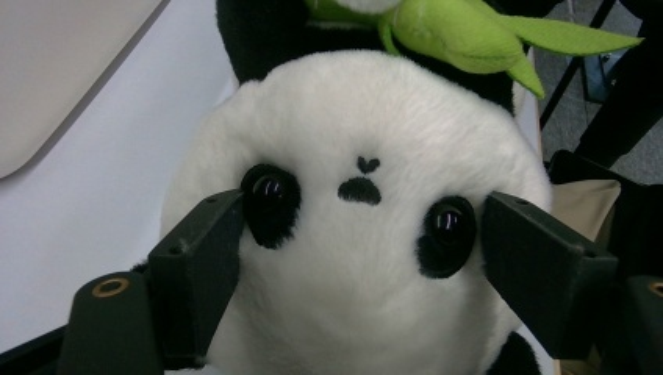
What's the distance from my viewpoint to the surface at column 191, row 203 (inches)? 3.7 inches.
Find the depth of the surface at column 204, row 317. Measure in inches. 2.6 inches.
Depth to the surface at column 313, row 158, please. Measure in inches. 3.2 inches.
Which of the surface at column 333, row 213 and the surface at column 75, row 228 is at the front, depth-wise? The surface at column 333, row 213.
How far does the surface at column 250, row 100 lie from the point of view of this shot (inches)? 3.6 inches.
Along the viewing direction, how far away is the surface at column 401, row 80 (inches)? 3.3 inches.
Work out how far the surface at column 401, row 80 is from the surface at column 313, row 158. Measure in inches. 1.1 inches.
